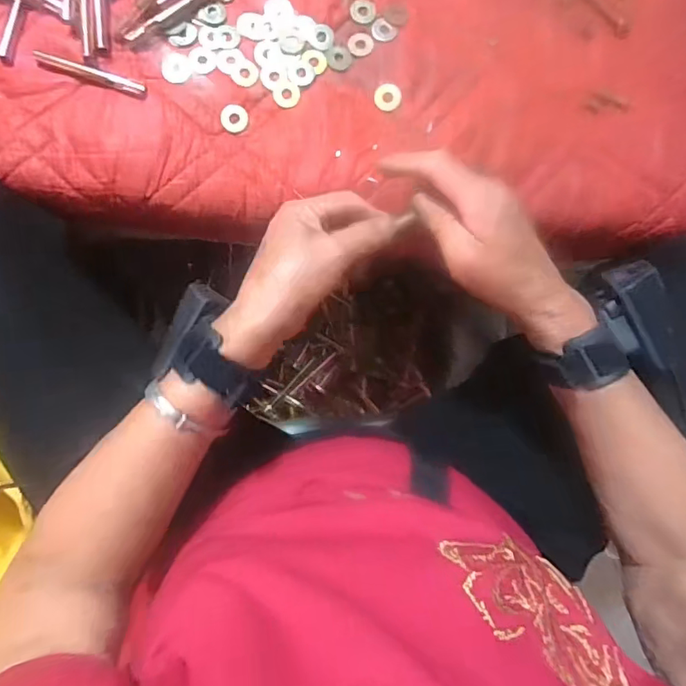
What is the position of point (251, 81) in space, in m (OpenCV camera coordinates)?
(-0.077, -0.217, 0.389)

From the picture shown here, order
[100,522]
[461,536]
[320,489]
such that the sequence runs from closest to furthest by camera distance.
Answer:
[100,522] < [461,536] < [320,489]

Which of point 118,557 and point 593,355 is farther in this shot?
point 593,355

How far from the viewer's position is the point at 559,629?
0.274 metres

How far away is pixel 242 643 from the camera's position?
23.2 centimetres

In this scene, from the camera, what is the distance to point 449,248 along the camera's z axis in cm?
32.9

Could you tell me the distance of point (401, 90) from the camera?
1.339ft

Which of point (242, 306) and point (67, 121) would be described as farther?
point (67, 121)

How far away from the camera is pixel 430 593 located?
10.78 inches

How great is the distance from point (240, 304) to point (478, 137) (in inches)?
9.93

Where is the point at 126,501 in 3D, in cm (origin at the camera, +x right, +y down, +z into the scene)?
(-12.6, 8.8, 28.7)

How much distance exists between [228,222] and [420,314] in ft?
1.467

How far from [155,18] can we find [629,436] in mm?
458

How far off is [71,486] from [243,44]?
0.354 meters

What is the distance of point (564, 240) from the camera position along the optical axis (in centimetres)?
43.8

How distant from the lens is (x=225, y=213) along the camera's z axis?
39.8 centimetres

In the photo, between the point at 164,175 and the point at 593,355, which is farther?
the point at 164,175

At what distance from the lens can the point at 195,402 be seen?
0.299 meters

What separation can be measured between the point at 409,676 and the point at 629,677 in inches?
5.07

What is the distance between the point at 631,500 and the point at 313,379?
43.2cm

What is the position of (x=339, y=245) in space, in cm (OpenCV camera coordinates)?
(-0.5, -6.4, 31.5)

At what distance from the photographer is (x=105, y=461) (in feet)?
0.970

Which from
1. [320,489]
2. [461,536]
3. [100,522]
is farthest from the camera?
[320,489]
